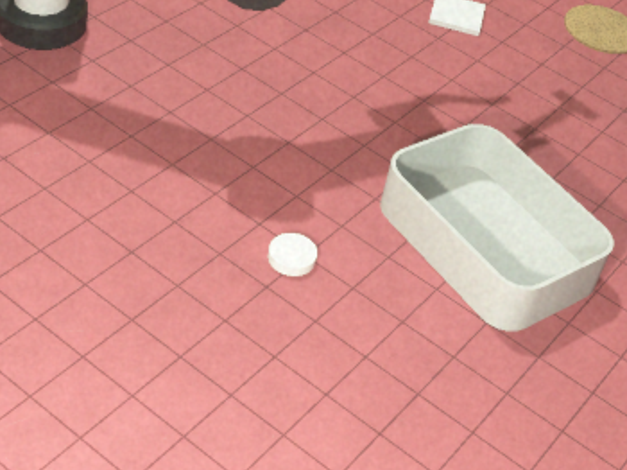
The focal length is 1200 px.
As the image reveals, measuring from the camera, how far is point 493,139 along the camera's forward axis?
1258 mm

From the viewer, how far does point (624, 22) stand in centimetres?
154.5

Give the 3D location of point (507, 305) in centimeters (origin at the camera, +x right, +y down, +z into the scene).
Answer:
(18.0, 6.6, 111.2)

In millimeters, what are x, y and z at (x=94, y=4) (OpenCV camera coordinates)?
(-256, -269, 1401)

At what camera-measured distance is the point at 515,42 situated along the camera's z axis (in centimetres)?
148.1

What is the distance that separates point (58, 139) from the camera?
1229mm

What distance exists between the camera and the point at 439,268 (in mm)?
1171

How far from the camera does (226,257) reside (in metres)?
1.148

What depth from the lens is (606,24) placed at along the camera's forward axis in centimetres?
153.6

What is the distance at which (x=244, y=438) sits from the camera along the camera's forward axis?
1.006m

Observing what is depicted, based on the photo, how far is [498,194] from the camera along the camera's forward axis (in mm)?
1267

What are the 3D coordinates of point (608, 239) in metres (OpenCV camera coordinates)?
(0.287, 0.004, 1.162)
